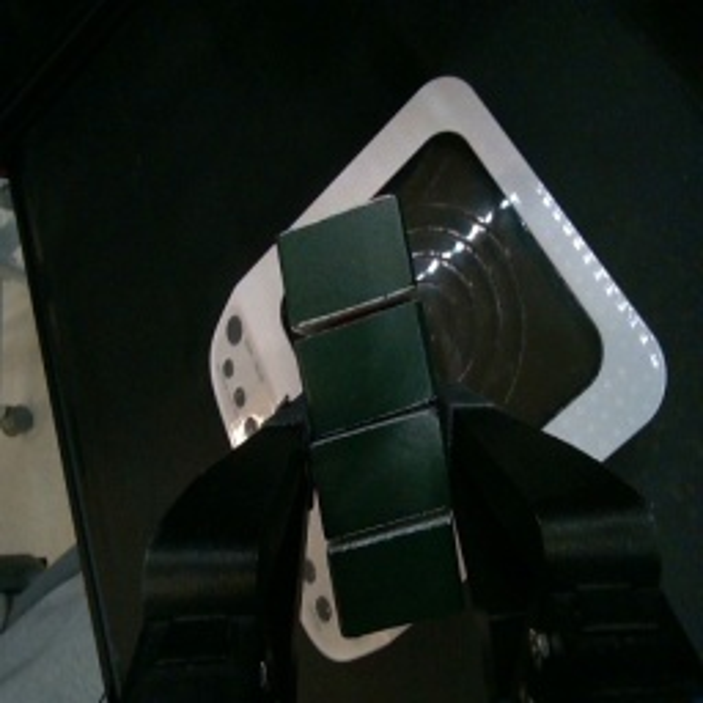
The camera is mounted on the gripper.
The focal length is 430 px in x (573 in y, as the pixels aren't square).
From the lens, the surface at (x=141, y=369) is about 30.2 centimeters away.
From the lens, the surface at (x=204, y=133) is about 32.5 centimeters away.
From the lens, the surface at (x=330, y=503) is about 11.0 centimeters away.
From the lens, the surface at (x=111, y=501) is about 29.3 centimeters away.
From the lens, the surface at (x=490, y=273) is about 20.6 centimeters away.
